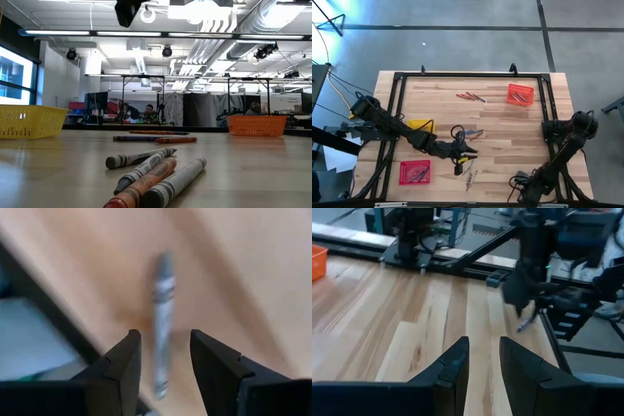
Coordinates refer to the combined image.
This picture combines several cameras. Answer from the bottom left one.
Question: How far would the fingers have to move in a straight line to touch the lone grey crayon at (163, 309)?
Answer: Right now, the lone grey crayon at (163, 309) is 1.5 cm from the gripper tips.

